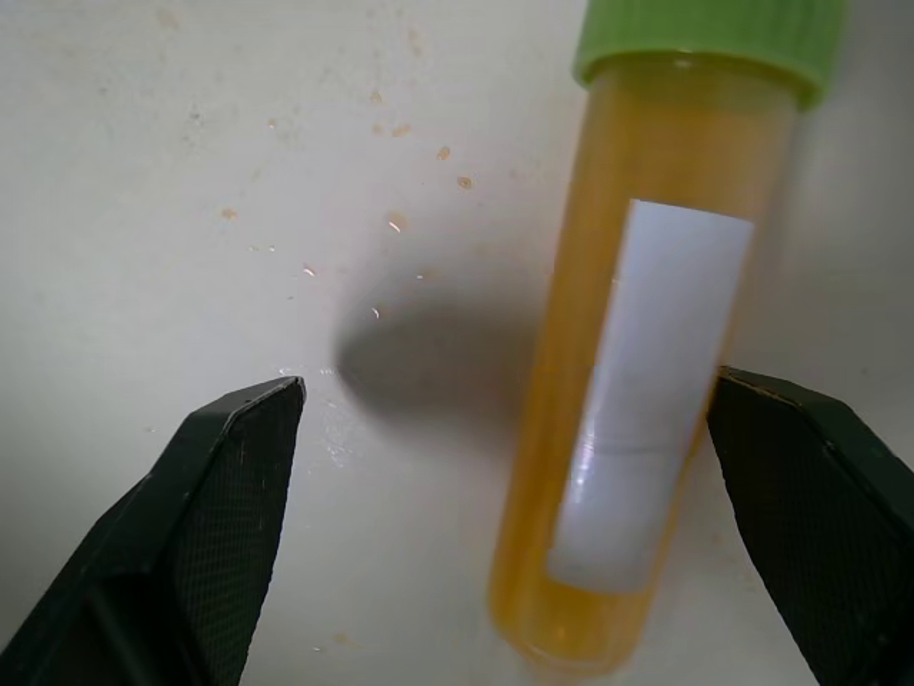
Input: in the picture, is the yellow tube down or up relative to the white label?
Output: up
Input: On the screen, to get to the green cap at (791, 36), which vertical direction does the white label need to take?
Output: up
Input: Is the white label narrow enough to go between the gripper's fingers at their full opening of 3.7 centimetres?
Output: Yes.
